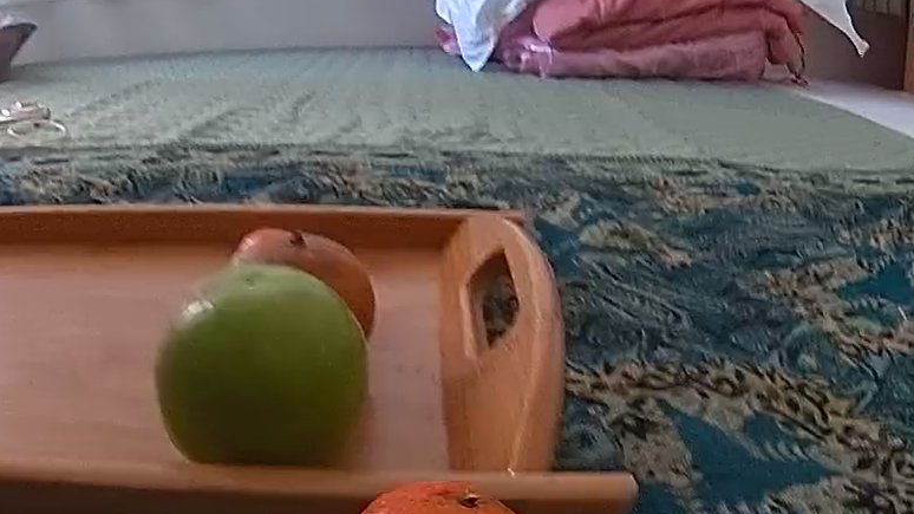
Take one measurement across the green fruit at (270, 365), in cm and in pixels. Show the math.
Physical span ≈ 5.4 cm
Edge pixels: (156, 365), (366, 365)
Span in the image = 366 − 156 = 210 px
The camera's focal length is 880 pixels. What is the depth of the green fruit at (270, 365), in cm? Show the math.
Distance = focal length × physical span / span in the image = 880 × 5.4 / 210 = 22.6 cm
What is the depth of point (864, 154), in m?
0.813
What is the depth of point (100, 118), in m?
0.897
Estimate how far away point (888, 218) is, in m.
0.564
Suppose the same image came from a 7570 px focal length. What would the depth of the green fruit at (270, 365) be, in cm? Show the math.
Distance = focal length × physical span / span in the image = 7570 × 5.4 / 210 = 194.7 cm
